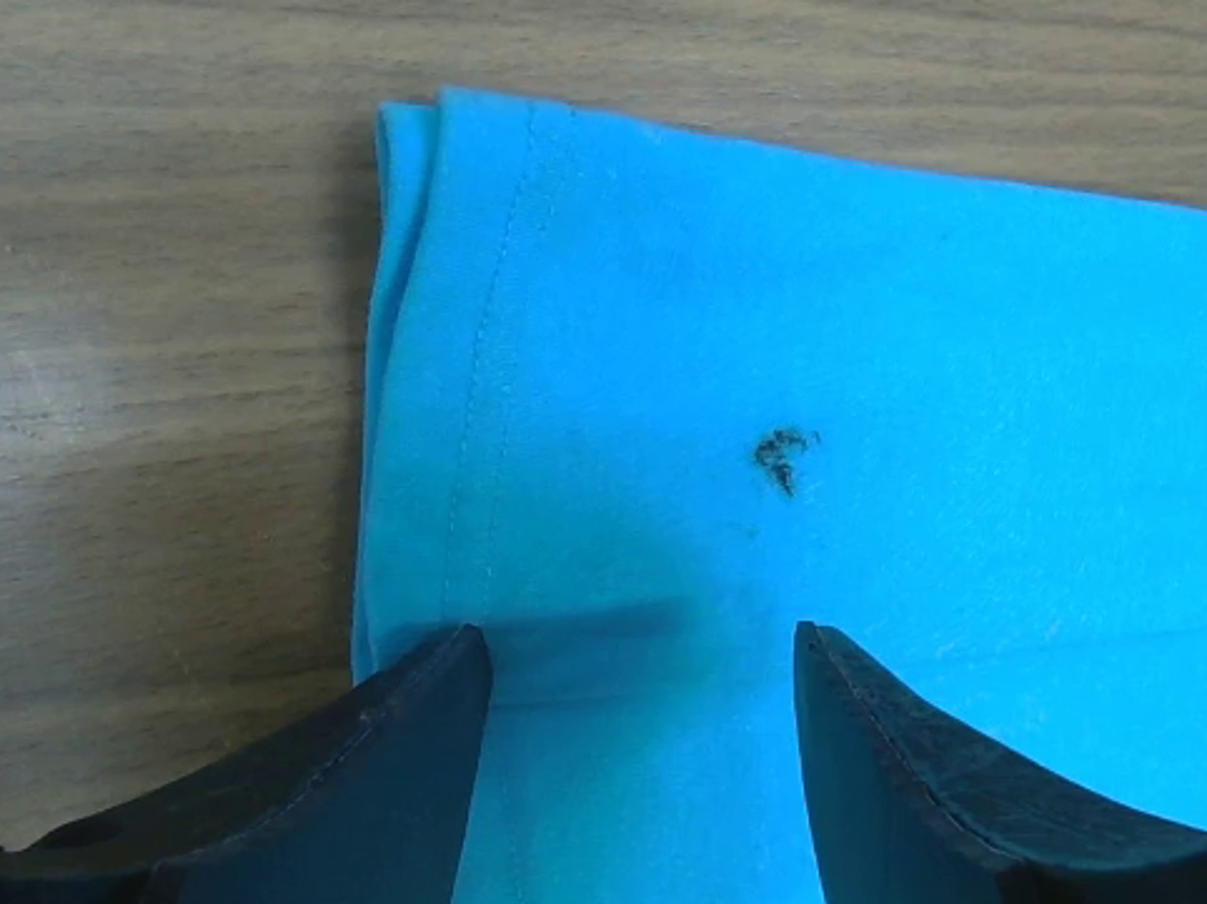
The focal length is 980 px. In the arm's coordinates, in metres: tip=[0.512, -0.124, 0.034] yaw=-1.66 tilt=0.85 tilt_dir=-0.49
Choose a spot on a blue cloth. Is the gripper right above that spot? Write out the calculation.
Blue cloth: pixel (1115, 464)
Going straight down, the gripper lands at: (608, 625)
Gap right in the image: about 0.108 m
Gap up in the image: about 0.024 m
Image right, in the arm's axes = (cos(yaw), sin(yaw)) = (cos(-1.66), sin(-1.66)) = (-0.089, -0.996)
Image up, in the arm's axes = (-sin(yaw), cos(yaw)) = (0.996, -0.089)
Move = gap right * image right + gap up * image up = 0.108 * (-0.089, -0.996) + 0.024 * (0.996, -0.089) = (0.014, -0.110) m
Goal = tip + move = (0.512, -0.124) + (0.014, -0.110) = (0.526, -0.234) m
Distance to move = sqrt(0.014^2 + (-0.110)^2) = 0.111 m
Lined up (within 0.02 m)? 0.111 >= 0.02, so no
